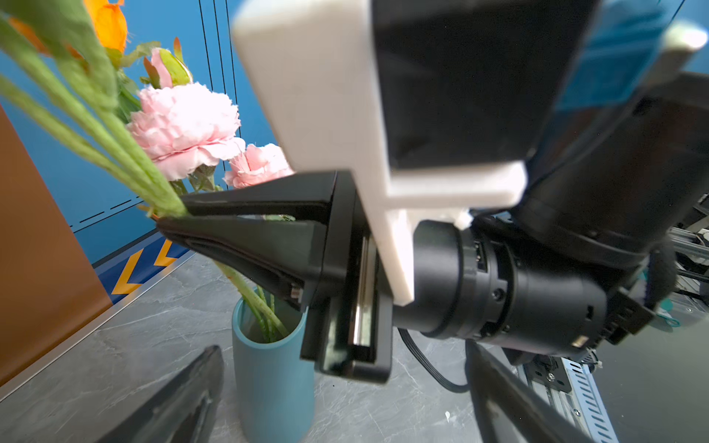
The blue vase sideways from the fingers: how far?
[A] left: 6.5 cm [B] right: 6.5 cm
A
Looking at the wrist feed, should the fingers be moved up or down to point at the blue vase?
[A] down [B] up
A
